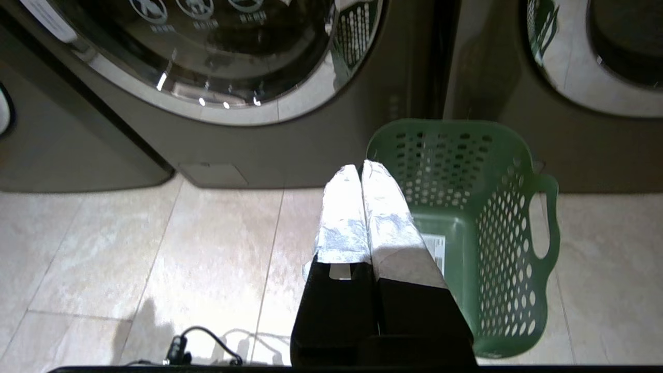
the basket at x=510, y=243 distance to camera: 0.58 m
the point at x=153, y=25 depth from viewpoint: 0.52 m
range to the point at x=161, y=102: 0.65 m
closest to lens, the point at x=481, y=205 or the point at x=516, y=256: The point at x=516, y=256
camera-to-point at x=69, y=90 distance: 0.71 m
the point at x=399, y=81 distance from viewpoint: 0.60 m
